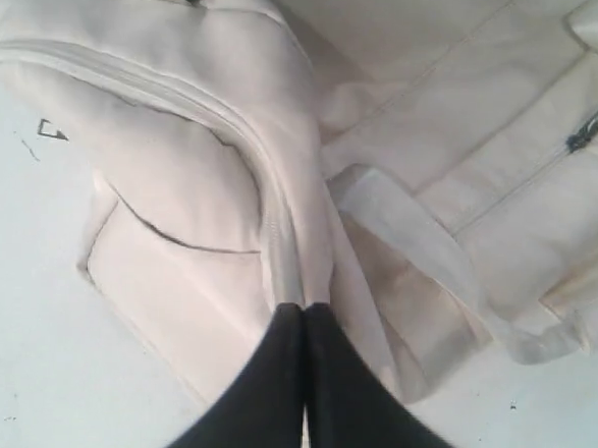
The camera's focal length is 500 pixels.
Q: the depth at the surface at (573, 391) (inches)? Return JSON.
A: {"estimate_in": 13.8}
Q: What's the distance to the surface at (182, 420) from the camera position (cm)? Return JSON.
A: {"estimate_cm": 36.9}
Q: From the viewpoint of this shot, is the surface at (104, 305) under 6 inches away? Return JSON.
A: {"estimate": false}
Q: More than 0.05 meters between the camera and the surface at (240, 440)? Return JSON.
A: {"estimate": true}
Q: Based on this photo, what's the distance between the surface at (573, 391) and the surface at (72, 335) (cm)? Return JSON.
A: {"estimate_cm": 36.6}
